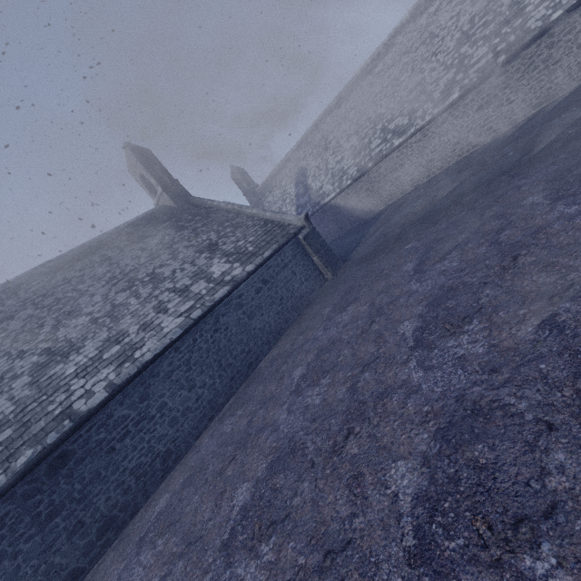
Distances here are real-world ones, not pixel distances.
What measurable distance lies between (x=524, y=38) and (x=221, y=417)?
20173 mm

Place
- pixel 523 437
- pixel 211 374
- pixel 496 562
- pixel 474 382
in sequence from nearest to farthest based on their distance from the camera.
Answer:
pixel 496 562, pixel 523 437, pixel 474 382, pixel 211 374

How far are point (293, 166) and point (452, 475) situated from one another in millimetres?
29056

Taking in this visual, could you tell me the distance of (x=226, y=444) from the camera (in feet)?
24.8

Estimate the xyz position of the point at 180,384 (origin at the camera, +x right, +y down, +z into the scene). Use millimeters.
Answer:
(-3530, 3007, 9297)

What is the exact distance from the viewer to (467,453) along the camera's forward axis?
132 inches

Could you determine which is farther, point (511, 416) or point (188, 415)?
point (188, 415)

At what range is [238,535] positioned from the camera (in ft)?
15.5

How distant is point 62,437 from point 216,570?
17.7 feet

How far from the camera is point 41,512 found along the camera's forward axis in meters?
6.79

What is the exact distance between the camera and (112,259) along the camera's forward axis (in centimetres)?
1331

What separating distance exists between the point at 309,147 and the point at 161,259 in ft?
64.5

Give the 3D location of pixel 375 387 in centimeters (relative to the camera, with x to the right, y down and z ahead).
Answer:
(158, 180, 542)

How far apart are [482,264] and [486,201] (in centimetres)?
408

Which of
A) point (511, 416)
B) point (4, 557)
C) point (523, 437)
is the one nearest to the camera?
point (523, 437)

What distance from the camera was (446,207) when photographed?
11336 millimetres

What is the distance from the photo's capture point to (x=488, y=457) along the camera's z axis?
3172 mm

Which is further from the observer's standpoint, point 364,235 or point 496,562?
point 364,235

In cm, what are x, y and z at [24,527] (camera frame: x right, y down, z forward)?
(-603, 537, 657)

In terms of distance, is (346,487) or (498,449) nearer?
(498,449)

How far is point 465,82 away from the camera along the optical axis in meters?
15.0

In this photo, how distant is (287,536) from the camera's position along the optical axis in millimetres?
4070

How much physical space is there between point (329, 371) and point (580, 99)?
14245mm
